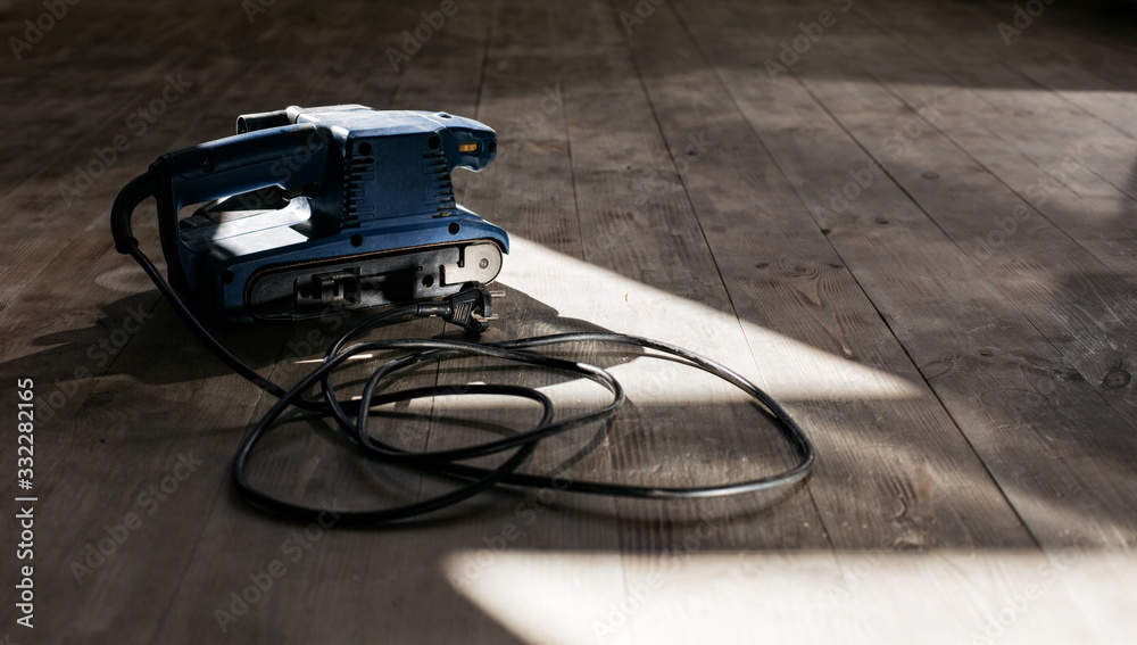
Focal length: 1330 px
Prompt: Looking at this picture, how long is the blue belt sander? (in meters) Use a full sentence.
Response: The longest visible dimension of the blue belt sander is 0.341 metres.

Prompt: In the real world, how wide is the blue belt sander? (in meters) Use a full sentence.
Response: Width-wise, the blue belt sander comes in at 0.178 metres.

